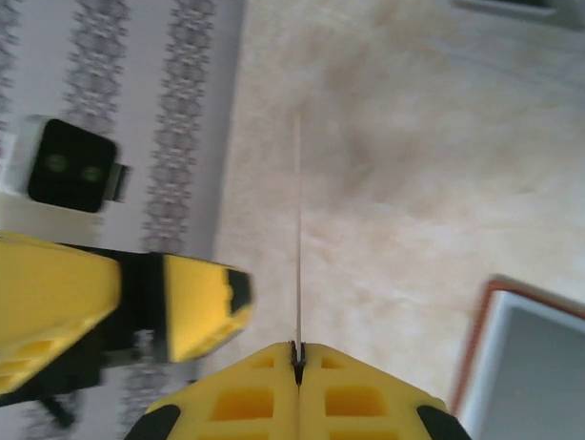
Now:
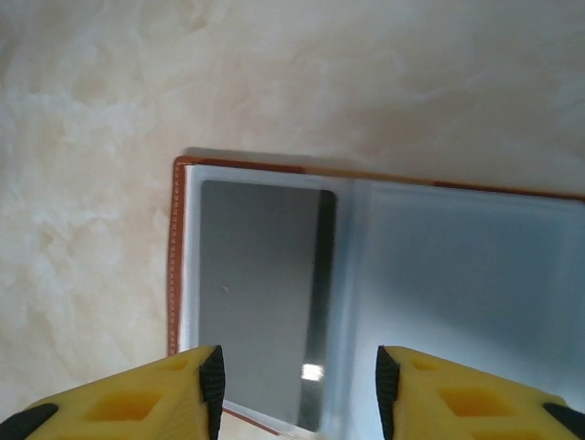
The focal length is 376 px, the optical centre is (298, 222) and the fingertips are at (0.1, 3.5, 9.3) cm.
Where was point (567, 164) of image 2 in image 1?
out of view
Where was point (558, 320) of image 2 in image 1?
out of view
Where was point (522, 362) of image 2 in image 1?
out of view
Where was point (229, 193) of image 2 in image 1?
[538, 324]
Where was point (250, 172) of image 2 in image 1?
[558, 312]
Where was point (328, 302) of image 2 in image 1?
out of view
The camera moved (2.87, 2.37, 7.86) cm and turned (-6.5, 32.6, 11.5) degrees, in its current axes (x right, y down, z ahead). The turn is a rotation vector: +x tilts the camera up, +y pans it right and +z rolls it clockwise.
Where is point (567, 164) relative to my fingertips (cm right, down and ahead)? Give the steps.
Match in image 1: out of view, so can't triangulate
Estimated depth ~ 9.8 cm
Right of the camera = (x - centre x) * depth / focal length = (567 - 298) * 9.8 / 376 = 7.0 cm
Down from the camera = (y - centre y) * depth / focal length = (164 - 222) * 9.8 / 376 = -1.5 cm
From the fingertips = (right, down, depth) - fingertips = (7.0, -1.5, 9.8) - (0.1, 3.5, 9.3) = (6.9, -5.0, 0.5) cm
Would the fingertips close on that exact spot? no
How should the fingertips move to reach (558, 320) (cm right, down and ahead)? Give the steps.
Match in image 1: out of view, so can't triangulate
Estimated depth ~ 9.5 cm
Right of the camera = (x - centre x) * depth / focal length = (558 - 298) * 9.5 / 376 = 6.6 cm
Down from the camera = (y - centre y) * depth / focal length = (320 - 222) * 9.5 / 376 = 2.5 cm
From the fingertips = (right, down, depth) - fingertips = (6.6, 2.5, 9.5) - (0.1, 3.5, 9.3) = (6.5, -1.0, 0.2) cm
Would the fingertips close on that exact spot? no
